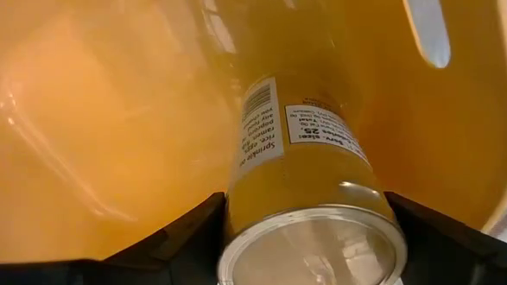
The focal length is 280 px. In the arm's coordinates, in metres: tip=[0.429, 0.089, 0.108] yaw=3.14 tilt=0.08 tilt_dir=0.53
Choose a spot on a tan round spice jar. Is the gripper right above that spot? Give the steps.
Tan round spice jar: pixel (303, 173)
Spot straight below the gripper: (305, 203)
Offset right in the picture ≈ -0.001 m
Offset up in the picture ≈ 0.023 m
Picture right, in the arm's axes = (cos(yaw), sin(yaw)) = (cos(3.14), sin(3.14)) = (-1.000, 0.002)
Picture up, in the arm's axes = (-sin(yaw), cos(yaw)) = (-0.002, -1.000)
Move = offset right · picture right + offset up · picture up = -0.001 · (-1.000, 0.002) + 0.023 · (-0.002, -1.000) = (0.001, -0.023) m
Goal = tip + move = (0.429, 0.089) + (0.001, -0.023) = (0.430, 0.066) m
Length of the move = √(0.001² + (-0.023)²) = 0.023 m
Lined up (within 0.02 m)? 0.023 ≥ 0.02, so no
